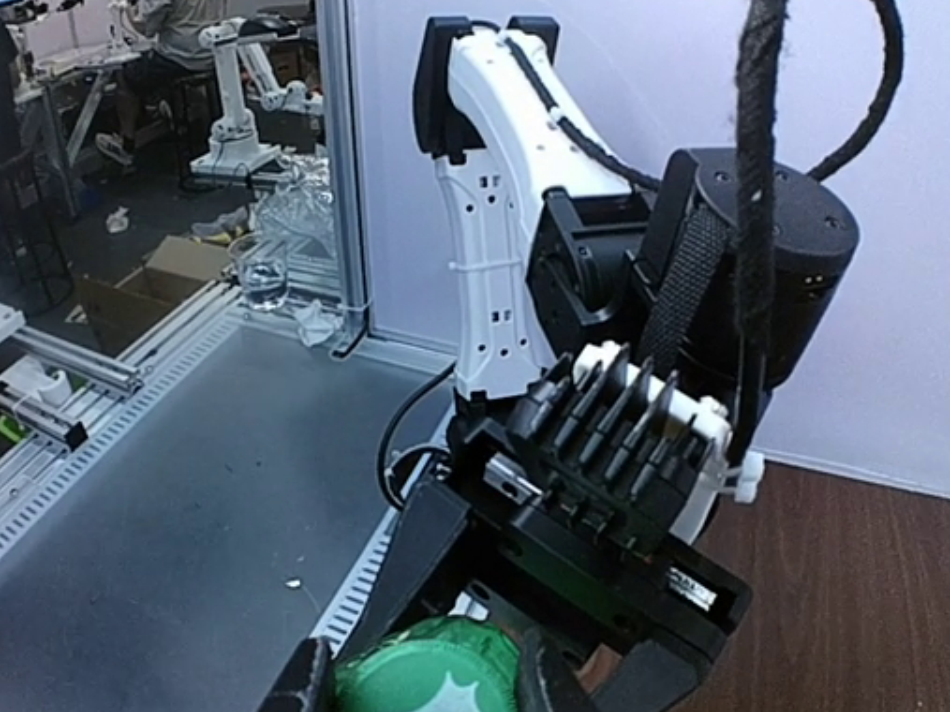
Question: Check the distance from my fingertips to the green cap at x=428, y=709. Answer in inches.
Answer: 0.4 in

